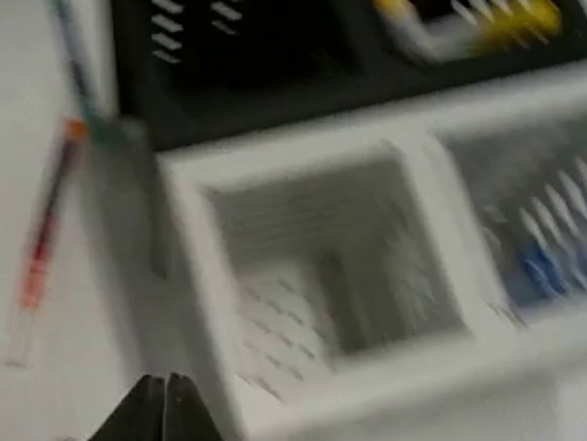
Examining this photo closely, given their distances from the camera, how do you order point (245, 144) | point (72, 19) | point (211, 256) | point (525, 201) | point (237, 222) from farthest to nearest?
point (72, 19) → point (525, 201) → point (237, 222) → point (245, 144) → point (211, 256)

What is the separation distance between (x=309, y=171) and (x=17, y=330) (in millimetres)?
181

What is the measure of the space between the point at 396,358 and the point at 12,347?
0.206 m

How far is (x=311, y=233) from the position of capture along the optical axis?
1.138 ft

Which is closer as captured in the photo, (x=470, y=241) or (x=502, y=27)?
(x=470, y=241)

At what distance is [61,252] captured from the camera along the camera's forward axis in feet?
1.259

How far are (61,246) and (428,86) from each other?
203 mm

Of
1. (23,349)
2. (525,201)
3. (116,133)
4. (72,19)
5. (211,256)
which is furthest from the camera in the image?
(72,19)

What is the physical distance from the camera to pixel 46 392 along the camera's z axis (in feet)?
1.152

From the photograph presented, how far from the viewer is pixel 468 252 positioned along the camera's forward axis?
27.5 centimetres

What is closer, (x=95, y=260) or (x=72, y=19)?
(x=95, y=260)

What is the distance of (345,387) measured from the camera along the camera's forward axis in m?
0.247

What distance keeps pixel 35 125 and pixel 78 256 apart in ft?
0.276

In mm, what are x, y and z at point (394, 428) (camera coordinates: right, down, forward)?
(51, 106, 375)

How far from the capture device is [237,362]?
0.244m

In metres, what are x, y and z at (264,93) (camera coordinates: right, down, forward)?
(-0.012, -0.048, 0.292)

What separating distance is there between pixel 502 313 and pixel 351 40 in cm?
12.0

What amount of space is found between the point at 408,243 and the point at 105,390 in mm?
173

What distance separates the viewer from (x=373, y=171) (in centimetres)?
29.7

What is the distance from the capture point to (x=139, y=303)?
0.379 metres

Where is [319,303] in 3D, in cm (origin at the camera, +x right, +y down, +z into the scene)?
(1.2, 4.3, 38.1)

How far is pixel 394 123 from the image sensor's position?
0.293 m

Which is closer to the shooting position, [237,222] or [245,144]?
[245,144]
